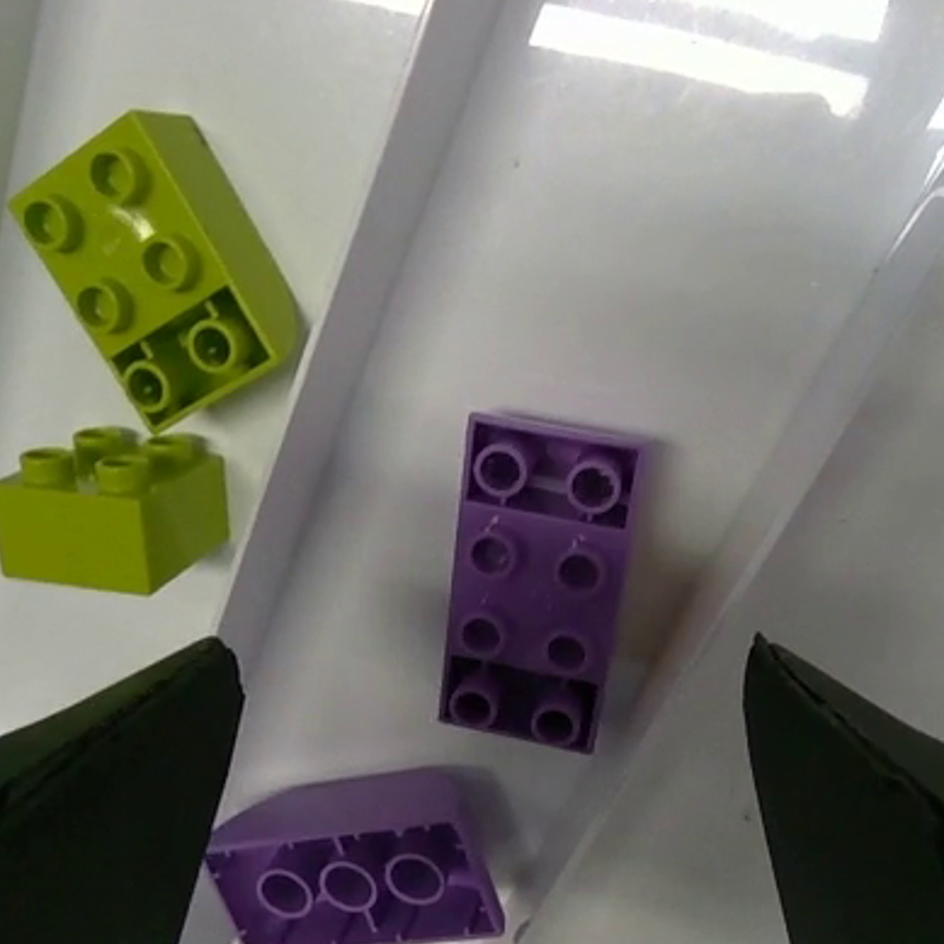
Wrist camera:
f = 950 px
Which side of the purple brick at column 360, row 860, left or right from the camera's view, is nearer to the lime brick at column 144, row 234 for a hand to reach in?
left

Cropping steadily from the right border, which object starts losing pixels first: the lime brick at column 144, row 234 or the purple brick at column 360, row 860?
the purple brick

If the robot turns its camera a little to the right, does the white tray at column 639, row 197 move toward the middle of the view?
yes

